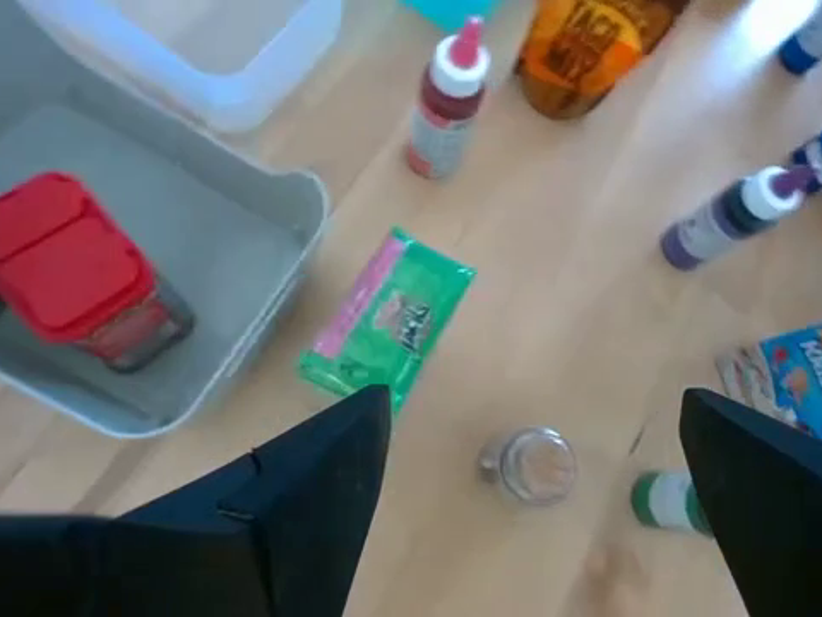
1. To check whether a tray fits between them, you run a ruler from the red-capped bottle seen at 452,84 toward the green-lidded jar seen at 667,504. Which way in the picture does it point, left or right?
right
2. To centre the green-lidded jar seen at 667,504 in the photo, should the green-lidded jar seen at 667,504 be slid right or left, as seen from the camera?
left
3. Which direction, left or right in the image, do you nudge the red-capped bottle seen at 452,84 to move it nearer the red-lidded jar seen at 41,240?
left
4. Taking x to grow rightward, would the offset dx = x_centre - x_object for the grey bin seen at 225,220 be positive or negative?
positive
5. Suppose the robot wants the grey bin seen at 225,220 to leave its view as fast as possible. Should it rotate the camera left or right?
right
